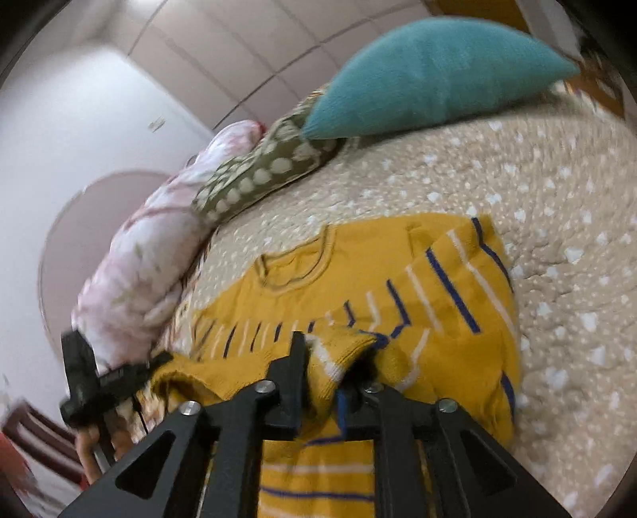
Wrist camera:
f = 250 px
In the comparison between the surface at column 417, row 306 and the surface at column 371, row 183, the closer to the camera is the surface at column 417, row 306.
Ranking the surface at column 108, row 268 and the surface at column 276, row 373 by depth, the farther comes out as the surface at column 108, row 268.
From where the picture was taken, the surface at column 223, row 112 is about 172.3 cm away.
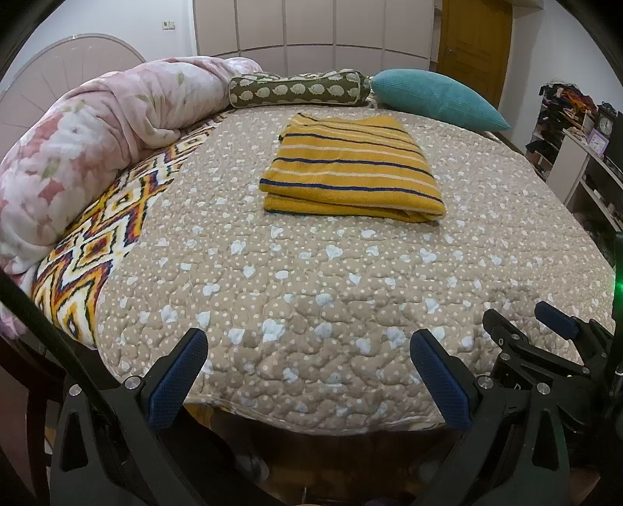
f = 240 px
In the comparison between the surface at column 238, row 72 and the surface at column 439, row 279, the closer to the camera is the surface at column 439, row 279.
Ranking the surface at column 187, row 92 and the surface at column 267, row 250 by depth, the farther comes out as the surface at column 187, row 92.
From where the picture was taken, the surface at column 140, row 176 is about 37.5 cm away.
